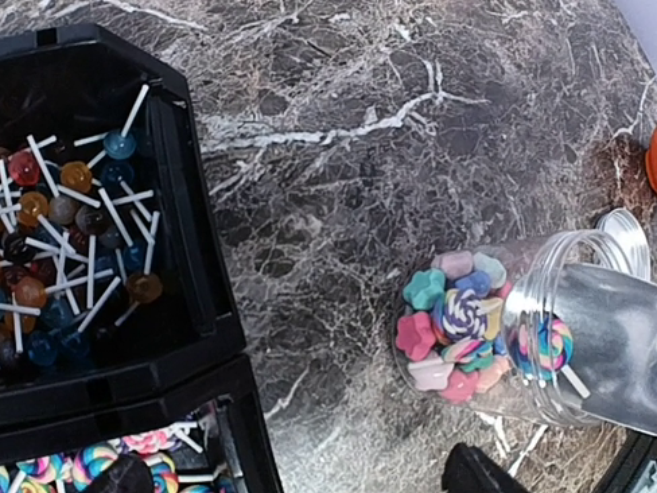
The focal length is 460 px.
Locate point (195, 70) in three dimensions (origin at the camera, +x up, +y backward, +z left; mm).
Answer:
(91, -220, 67)

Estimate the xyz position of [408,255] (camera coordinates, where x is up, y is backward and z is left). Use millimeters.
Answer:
(-5, -255, -44)

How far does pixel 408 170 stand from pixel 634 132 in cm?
31.0

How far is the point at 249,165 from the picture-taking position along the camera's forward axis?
0.23 metres

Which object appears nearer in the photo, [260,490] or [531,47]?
[260,490]

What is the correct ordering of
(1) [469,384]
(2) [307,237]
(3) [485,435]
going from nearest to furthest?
(1) [469,384]
(2) [307,237]
(3) [485,435]

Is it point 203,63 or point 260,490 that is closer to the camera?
point 260,490

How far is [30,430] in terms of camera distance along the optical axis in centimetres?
10.2

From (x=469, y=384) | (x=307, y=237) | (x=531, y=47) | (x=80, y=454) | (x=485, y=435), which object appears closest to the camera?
(x=80, y=454)

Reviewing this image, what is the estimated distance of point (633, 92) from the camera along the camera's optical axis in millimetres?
413

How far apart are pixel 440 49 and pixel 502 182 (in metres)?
0.10

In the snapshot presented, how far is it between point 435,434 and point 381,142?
170mm

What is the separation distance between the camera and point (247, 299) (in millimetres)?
214

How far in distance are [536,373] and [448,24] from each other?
248 millimetres

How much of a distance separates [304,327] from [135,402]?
0.12 m

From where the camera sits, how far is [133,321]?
0.18 m

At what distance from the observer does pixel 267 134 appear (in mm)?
231

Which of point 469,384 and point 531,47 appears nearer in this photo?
point 469,384

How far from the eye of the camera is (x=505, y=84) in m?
0.32

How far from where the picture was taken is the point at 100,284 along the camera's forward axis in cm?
17.5

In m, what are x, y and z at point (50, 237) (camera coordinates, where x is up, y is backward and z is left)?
(0.003, -0.164, 0.112)

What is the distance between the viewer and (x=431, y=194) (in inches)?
10.54

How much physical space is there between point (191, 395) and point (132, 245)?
7.7 cm
